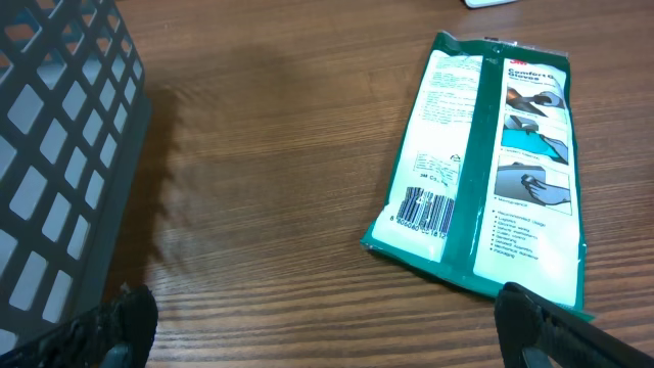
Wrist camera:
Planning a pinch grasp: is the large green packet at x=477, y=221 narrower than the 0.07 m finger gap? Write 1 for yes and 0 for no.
0

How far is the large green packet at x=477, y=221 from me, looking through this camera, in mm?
227

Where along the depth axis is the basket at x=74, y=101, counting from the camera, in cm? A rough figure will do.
21

